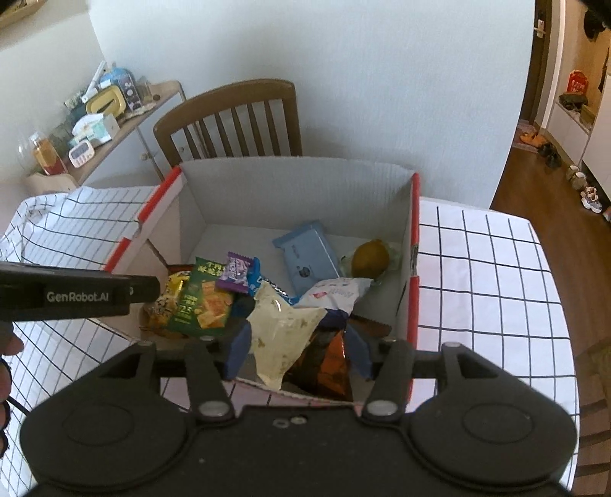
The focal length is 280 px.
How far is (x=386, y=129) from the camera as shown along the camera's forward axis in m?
0.924

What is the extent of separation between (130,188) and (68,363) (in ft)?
1.214

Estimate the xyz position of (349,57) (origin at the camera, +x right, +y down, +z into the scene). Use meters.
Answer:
(0.160, -0.651, 0.733)

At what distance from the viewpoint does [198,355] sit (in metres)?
0.080

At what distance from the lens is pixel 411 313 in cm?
17.1

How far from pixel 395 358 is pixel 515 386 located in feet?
0.126

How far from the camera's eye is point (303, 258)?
1.020 feet

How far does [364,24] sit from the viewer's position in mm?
626

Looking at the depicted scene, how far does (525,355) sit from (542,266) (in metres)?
0.134

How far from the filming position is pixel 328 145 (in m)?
1.040

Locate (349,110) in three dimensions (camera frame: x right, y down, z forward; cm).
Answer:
(17.9, -53.0, 89.6)

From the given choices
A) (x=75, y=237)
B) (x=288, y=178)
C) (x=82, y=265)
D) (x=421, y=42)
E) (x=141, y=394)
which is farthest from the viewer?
(x=421, y=42)

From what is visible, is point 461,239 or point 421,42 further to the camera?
point 421,42

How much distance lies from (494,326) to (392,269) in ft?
0.440

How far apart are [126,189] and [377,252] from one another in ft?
1.706

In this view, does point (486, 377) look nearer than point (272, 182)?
Yes

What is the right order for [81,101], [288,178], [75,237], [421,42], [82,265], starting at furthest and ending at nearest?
[81,101]
[421,42]
[75,237]
[82,265]
[288,178]

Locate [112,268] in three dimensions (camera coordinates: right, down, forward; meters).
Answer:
(-0.184, 0.007, 0.237)

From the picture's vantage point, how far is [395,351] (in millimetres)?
84

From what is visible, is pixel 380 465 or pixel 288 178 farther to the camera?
pixel 288 178

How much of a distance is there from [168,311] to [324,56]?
0.891m

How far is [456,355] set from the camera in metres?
0.076

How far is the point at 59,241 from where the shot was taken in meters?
0.462
